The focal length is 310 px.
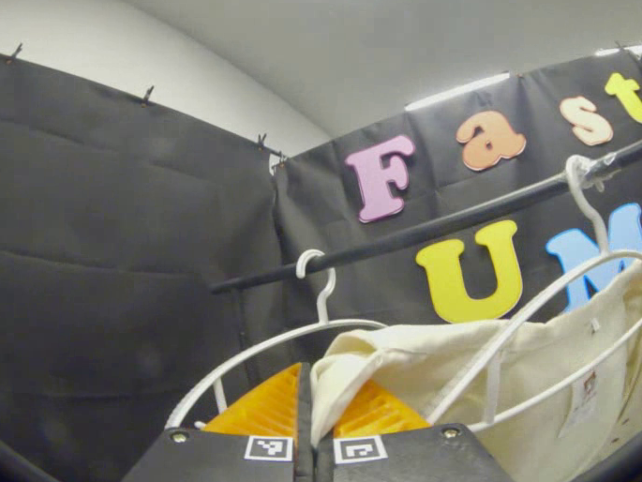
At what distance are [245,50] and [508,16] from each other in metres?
2.048

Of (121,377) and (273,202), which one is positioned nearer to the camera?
(121,377)

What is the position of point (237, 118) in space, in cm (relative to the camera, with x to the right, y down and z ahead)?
(-49.8, -81.6, 159.2)

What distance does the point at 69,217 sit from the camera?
22.65 inches

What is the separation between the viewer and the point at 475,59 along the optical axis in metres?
1.793

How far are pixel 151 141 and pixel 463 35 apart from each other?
227.4 centimetres

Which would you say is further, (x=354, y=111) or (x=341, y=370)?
(x=354, y=111)

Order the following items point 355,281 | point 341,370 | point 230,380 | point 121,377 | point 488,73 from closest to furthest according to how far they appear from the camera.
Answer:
point 341,370
point 121,377
point 230,380
point 355,281
point 488,73

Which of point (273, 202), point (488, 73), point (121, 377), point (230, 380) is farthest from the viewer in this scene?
point (488, 73)

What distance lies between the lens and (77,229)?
58.7 cm

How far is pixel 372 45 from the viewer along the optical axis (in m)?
1.754

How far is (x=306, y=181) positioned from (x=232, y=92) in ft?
3.258

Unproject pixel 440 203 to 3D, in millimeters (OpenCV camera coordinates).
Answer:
(395, -131, 931)

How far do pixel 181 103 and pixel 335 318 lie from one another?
1296mm

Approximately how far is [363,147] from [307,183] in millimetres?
296

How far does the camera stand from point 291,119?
2.213m

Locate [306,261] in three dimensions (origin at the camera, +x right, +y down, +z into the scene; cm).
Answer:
(-1.7, 2.6, 33.7)

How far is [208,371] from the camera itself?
2.446 ft

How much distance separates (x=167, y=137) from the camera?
0.946 metres

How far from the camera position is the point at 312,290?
1.010 metres

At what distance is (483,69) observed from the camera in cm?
189.4

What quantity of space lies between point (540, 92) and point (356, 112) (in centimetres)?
200.0

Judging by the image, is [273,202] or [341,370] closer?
[341,370]
